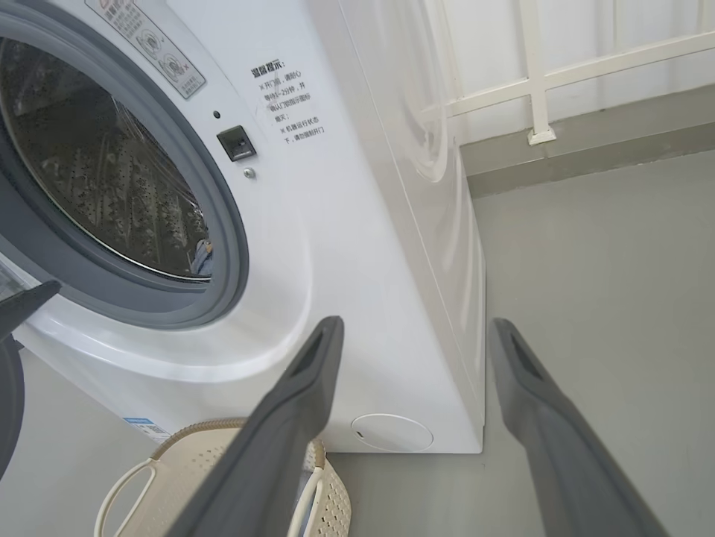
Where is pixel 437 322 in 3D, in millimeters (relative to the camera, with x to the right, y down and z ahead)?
(74, 50, 324)

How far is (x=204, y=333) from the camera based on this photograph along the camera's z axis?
0.441 metres

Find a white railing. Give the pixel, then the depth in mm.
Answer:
[539, 81], 826 mm

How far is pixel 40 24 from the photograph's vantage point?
245mm

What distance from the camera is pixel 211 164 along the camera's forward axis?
0.951 feet

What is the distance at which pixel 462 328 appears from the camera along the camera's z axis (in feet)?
1.377

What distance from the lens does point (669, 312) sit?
47.8cm

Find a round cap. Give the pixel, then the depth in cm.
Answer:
[390, 432], 44.9 cm

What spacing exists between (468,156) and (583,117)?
335mm

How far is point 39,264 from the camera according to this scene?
1.453 feet

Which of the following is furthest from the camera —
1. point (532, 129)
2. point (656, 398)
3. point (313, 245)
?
point (532, 129)

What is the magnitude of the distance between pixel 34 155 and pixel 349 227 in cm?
44.4

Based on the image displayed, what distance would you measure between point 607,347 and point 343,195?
472 millimetres

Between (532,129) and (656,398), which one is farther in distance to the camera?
(532,129)

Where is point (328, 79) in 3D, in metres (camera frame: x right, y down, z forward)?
(-0.015, -0.107, 0.207)

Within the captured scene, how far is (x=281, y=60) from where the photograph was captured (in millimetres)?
207

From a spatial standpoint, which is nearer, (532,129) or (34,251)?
(34,251)

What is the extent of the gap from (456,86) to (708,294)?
0.710 metres

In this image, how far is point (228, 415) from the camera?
0.526m
